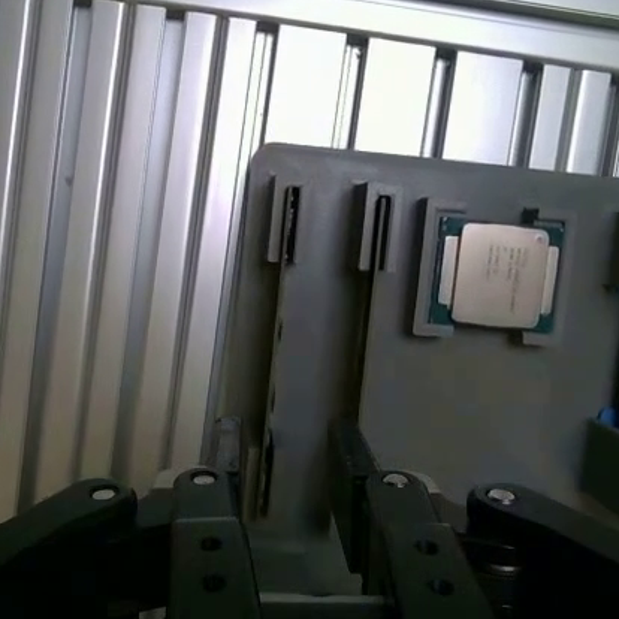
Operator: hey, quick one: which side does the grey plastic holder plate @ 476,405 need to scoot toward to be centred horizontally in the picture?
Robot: left
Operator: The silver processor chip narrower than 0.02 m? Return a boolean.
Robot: False
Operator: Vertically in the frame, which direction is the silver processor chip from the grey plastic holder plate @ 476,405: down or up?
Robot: up
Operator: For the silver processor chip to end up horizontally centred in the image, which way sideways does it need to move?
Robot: left
